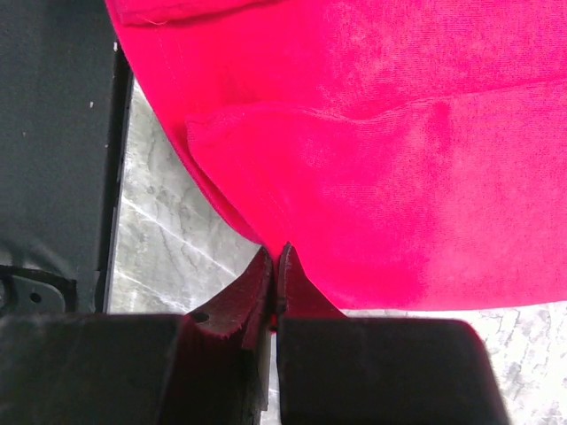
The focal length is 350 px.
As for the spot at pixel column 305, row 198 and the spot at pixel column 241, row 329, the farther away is the spot at pixel column 305, row 198.
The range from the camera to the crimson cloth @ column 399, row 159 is 14.9 cm.
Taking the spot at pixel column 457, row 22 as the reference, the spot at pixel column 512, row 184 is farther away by 2.1 cm.
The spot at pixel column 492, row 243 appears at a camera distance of 16.2 cm.
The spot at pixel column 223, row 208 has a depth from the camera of 15.8 cm.
